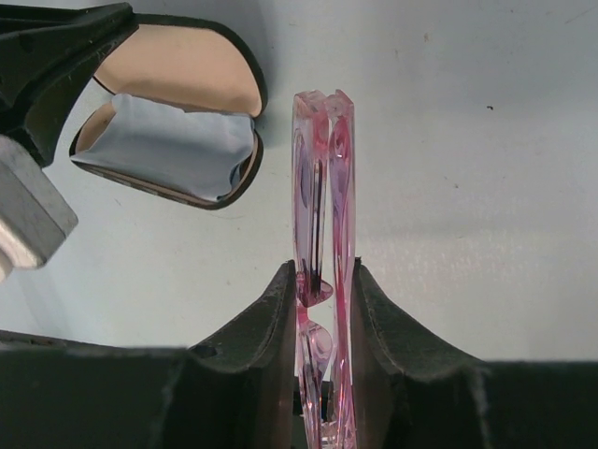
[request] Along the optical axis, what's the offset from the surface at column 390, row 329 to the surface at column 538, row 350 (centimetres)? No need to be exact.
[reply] 13
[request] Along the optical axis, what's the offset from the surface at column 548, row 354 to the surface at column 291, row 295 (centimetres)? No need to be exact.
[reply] -11
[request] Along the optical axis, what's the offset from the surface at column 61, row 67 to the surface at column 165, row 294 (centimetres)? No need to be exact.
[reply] 19
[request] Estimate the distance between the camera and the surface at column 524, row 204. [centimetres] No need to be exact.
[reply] 19
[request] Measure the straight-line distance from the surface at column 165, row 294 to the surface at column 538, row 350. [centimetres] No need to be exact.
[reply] 32
